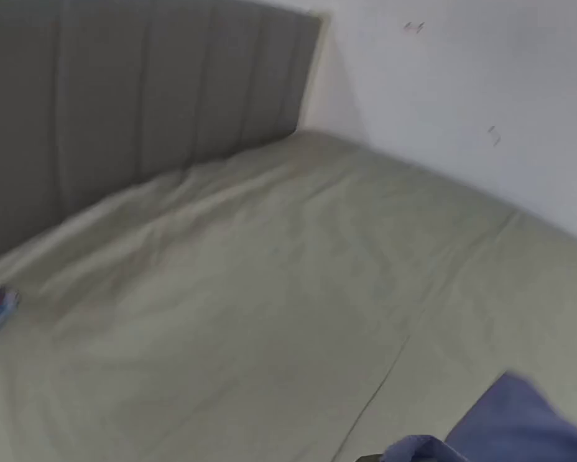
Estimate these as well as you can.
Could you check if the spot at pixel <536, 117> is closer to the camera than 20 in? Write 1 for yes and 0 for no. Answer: 0
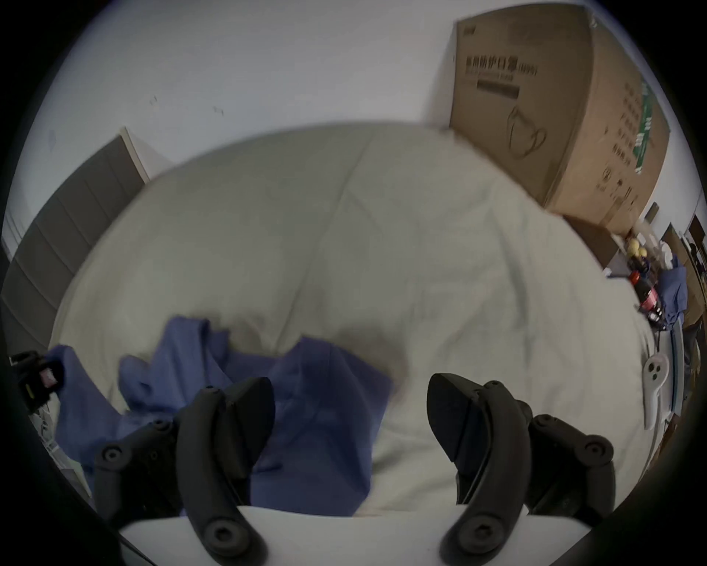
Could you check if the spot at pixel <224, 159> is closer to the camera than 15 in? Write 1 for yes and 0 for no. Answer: 0
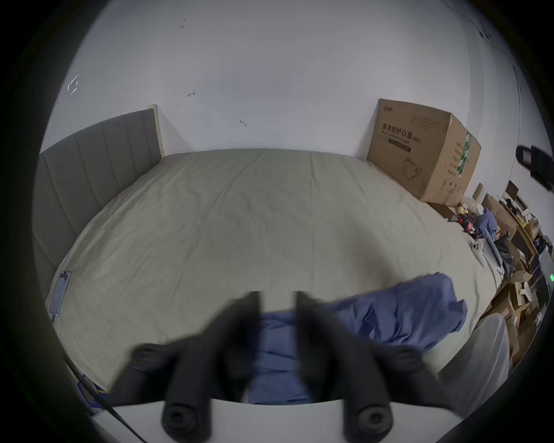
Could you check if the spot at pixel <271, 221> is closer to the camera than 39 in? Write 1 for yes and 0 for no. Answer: 1
